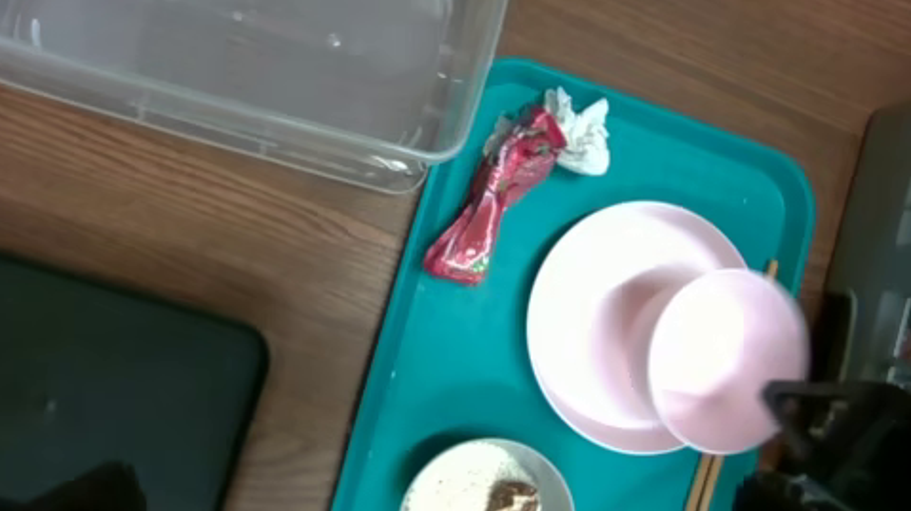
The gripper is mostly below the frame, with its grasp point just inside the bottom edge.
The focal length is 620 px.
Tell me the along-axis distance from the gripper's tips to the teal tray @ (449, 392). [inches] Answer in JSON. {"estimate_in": 11.8}
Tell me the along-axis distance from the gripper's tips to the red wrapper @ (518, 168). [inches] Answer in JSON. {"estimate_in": 13.9}
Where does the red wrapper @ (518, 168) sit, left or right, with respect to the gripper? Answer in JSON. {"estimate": "right"}
